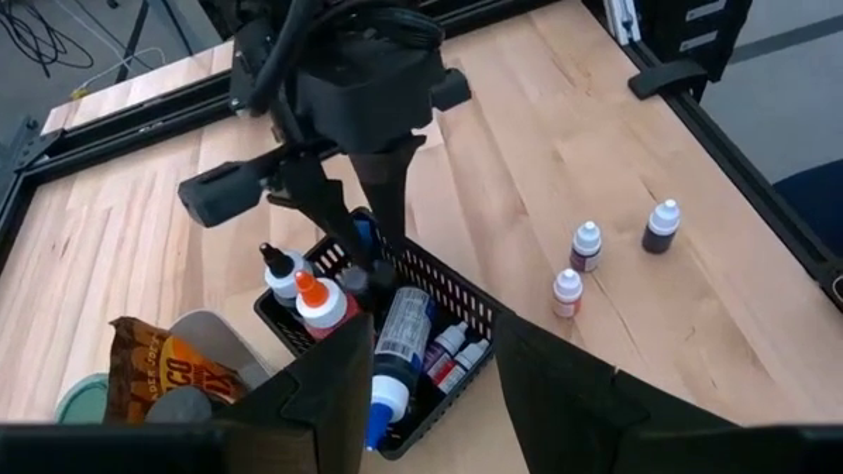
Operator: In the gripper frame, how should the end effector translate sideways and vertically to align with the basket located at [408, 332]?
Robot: Left by 0.3 cm, then down by 8.8 cm.
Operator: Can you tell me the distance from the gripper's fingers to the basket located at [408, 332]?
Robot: 18.4 cm.
